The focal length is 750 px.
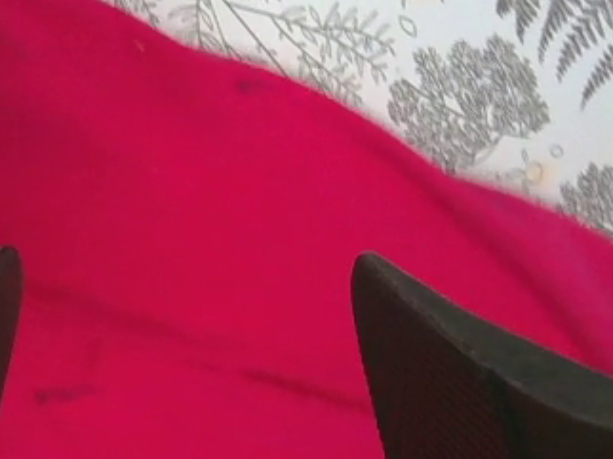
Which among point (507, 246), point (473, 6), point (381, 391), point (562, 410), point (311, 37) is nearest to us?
point (562, 410)

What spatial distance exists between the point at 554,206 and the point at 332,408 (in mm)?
127

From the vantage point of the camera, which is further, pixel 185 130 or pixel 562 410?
pixel 185 130

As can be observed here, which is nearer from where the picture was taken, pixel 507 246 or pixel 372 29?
pixel 372 29

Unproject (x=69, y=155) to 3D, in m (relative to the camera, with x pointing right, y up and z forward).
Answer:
(-0.078, 0.024, 0.239)

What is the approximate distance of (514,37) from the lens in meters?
0.307

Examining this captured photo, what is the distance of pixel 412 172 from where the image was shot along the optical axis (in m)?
0.297

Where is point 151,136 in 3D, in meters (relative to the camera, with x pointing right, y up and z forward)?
(-0.053, 0.032, 0.249)

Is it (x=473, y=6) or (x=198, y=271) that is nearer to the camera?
(x=198, y=271)

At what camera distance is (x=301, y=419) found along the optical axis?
1.031 ft

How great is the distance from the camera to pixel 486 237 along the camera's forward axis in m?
0.317

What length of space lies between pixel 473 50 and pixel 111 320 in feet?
0.566

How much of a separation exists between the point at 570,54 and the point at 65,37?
0.206 metres

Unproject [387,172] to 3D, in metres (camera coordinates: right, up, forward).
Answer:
(0.030, 0.022, 0.294)

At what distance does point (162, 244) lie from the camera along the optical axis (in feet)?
0.858

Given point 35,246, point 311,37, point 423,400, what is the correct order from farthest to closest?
point 311,37 > point 35,246 > point 423,400

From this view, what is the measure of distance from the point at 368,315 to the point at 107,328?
0.496 ft

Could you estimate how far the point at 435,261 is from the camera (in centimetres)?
31.2

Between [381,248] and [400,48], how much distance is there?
0.077m

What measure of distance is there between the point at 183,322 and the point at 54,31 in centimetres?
11.4

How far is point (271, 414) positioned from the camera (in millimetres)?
308

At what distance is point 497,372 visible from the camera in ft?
0.297

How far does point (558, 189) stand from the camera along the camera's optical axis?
33.4 cm
